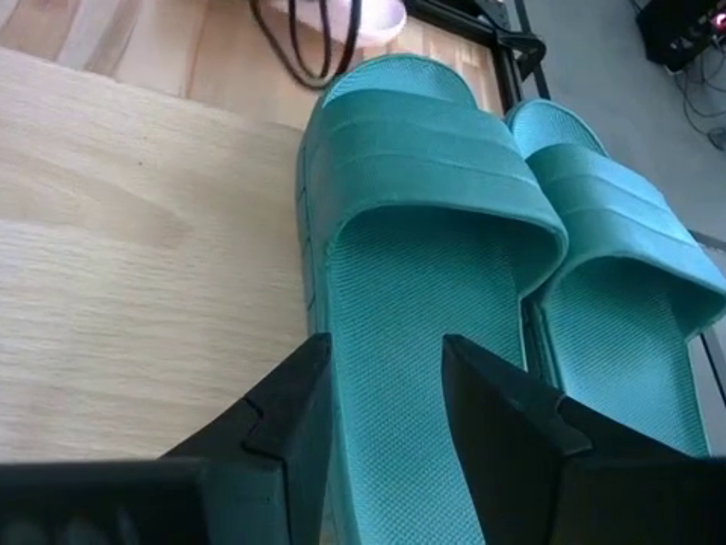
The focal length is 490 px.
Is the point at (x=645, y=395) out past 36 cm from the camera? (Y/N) N
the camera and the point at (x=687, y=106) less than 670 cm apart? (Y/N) Y
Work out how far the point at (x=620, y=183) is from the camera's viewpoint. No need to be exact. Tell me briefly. The point at (x=620, y=183) appears at a camera distance of 24 cm.
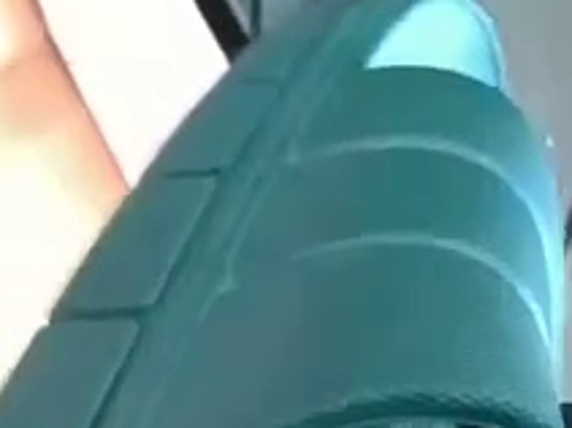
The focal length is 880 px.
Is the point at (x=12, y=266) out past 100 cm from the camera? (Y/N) N
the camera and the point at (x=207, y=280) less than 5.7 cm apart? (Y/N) N
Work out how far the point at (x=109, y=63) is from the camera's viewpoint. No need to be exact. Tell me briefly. The point at (x=109, y=63) appears at a camera distance of 47 cm.
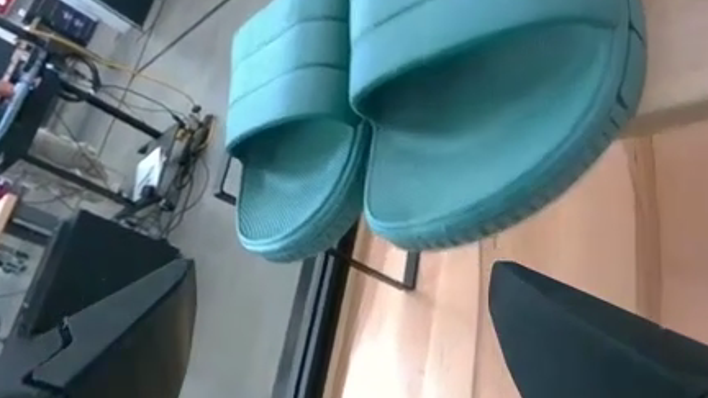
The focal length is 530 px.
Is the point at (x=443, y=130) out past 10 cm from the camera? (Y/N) Y
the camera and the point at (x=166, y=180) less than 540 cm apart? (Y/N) Y
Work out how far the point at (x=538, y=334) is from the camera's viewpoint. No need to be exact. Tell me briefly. The point at (x=538, y=334) appears at a camera distance of 9 cm.
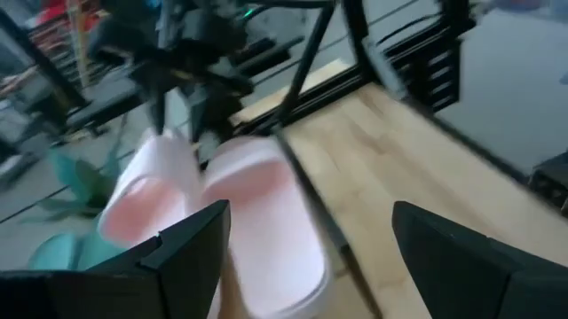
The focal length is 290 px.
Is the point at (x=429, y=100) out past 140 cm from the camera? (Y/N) N
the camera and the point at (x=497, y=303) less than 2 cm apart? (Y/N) N
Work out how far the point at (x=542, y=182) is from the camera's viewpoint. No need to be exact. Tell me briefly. The point at (x=542, y=182) appears at a camera distance of 34 cm.
